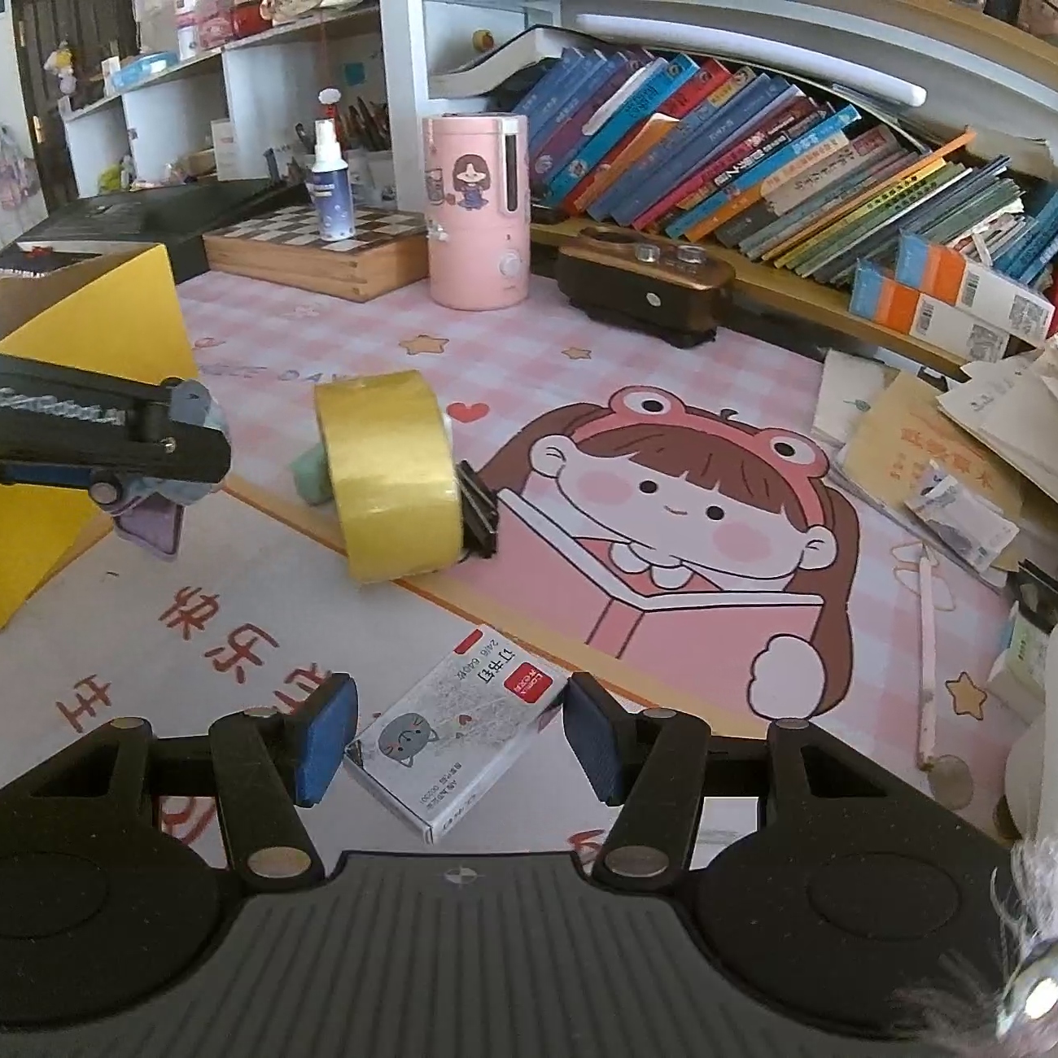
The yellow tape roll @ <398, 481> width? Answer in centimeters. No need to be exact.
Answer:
4 cm
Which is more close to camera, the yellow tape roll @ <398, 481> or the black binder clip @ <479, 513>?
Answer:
The yellow tape roll
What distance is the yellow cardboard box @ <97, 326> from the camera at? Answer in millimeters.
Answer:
279 mm
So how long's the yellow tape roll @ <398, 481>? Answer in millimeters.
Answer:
79 mm
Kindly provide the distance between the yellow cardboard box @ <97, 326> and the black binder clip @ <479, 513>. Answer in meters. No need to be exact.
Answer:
0.23 m
